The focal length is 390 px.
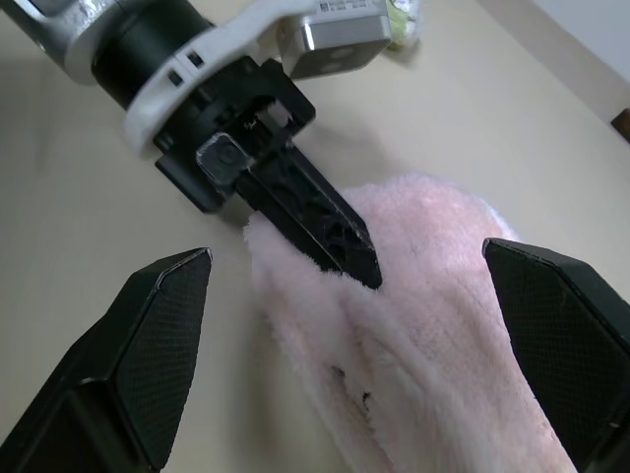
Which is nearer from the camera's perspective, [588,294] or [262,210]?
[588,294]

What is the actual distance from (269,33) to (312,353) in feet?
0.40

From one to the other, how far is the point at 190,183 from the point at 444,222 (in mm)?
109

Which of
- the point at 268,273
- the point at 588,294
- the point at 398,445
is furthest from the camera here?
the point at 268,273

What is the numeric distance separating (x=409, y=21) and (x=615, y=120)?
0.27 metres

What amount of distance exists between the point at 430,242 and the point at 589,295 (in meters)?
0.10

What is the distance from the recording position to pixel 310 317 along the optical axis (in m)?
0.14

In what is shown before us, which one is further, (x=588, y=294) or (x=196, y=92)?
(x=196, y=92)

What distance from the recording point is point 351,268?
0.494ft

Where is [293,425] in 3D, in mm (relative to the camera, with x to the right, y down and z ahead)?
(-6, 65, 134)

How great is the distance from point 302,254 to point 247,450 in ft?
0.23

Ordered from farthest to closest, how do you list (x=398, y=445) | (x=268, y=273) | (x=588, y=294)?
(x=268, y=273) > (x=398, y=445) > (x=588, y=294)

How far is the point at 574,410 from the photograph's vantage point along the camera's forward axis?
6.9 cm

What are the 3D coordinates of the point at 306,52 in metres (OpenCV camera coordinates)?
(-0.001, -0.070, 0.149)

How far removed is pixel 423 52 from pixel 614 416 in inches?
14.69

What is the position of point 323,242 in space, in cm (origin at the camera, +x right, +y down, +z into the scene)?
(0.5, 0.3, 15.0)

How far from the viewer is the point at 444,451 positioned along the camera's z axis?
0.11 meters

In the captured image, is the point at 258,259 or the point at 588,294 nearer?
the point at 588,294

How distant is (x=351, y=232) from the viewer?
15.1 cm

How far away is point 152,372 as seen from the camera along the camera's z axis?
0.07 m

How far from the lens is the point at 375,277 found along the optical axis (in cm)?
15.1

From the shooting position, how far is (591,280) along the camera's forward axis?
70 millimetres

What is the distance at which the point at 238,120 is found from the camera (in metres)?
0.15
